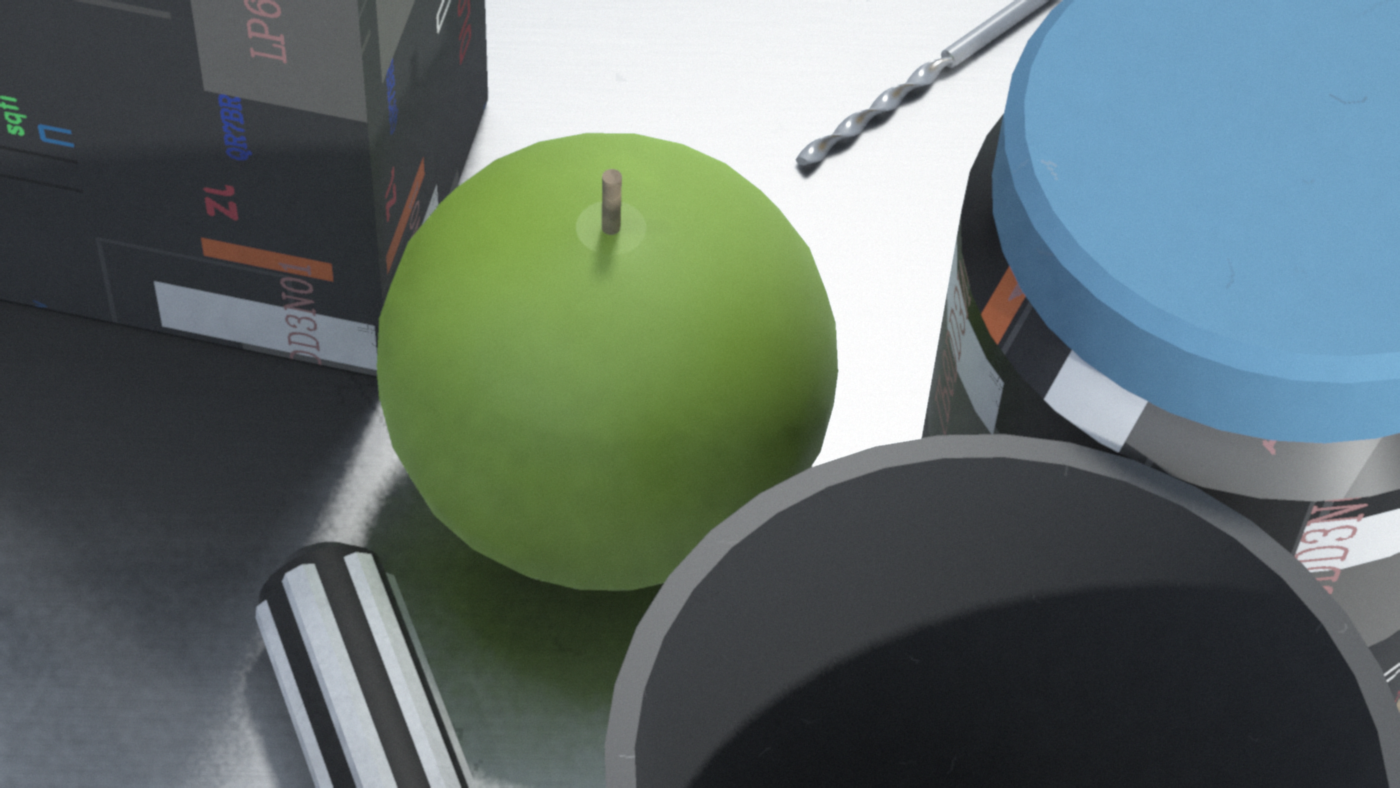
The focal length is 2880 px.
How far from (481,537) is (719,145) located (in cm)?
10.0

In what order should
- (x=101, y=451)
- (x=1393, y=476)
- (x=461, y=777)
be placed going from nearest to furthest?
(x=1393, y=476) < (x=461, y=777) < (x=101, y=451)

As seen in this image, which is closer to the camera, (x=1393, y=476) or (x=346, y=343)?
(x=1393, y=476)

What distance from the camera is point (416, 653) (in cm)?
38.6

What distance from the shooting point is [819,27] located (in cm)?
47.2

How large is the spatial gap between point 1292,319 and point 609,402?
3.80 inches

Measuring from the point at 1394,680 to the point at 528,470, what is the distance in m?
0.113

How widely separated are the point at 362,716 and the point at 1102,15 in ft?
0.431

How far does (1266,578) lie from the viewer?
30.5 cm

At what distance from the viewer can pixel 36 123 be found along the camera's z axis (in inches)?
15.59

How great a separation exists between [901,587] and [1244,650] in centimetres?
3.9

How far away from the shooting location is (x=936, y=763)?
0.350m

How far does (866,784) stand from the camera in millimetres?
351

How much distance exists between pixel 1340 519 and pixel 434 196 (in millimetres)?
166

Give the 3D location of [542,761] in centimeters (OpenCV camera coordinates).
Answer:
(-2.1, 5.0, 39.1)

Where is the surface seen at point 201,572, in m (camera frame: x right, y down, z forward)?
(-0.070, 0.025, 0.406)

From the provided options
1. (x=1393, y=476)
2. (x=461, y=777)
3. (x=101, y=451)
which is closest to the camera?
(x=1393, y=476)

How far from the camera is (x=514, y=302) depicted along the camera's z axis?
1.205ft

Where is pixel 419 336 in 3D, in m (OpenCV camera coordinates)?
(-0.037, -0.007, 0.375)

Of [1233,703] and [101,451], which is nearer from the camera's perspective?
[1233,703]

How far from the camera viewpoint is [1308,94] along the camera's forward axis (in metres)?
0.321

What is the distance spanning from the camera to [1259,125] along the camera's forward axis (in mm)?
318
